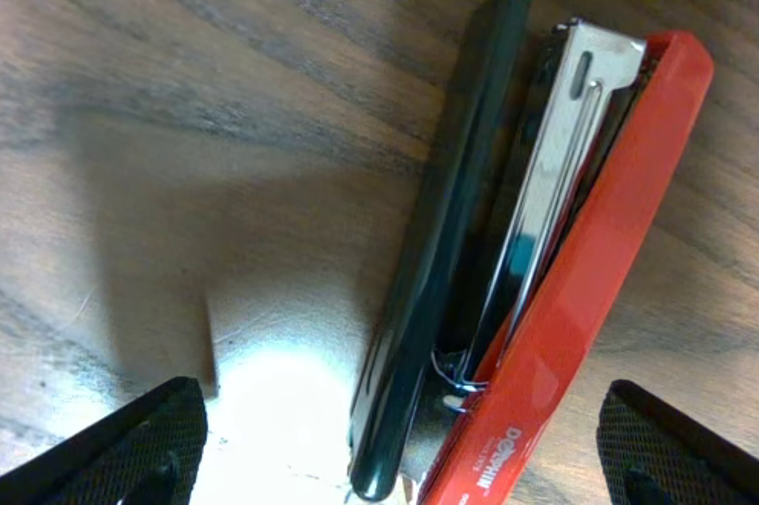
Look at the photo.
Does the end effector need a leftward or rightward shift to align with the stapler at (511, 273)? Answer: Right
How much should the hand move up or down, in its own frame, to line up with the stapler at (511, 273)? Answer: 2.8 cm up
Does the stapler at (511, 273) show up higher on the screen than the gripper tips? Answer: Yes
